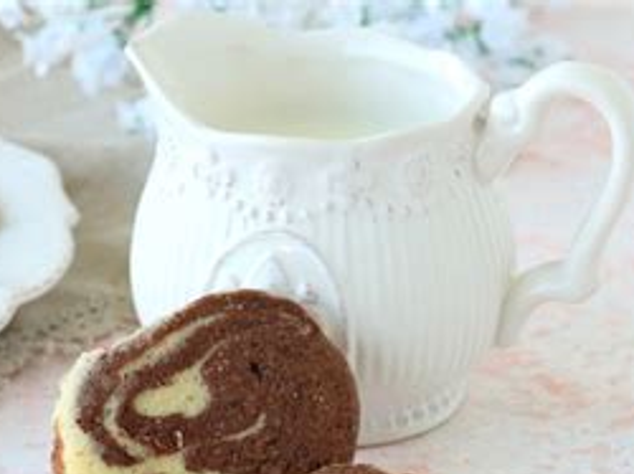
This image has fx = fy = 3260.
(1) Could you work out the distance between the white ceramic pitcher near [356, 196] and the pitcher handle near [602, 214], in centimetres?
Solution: I'd say 6 centimetres.
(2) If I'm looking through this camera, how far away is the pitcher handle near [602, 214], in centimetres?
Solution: Roughly 73 centimetres.
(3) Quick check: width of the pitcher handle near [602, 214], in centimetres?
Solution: About 3 centimetres across.
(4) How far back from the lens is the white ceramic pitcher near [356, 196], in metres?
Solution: Approximately 0.71 metres.
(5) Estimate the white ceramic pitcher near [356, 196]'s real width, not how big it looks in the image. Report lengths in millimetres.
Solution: That'd be about 102 millimetres.
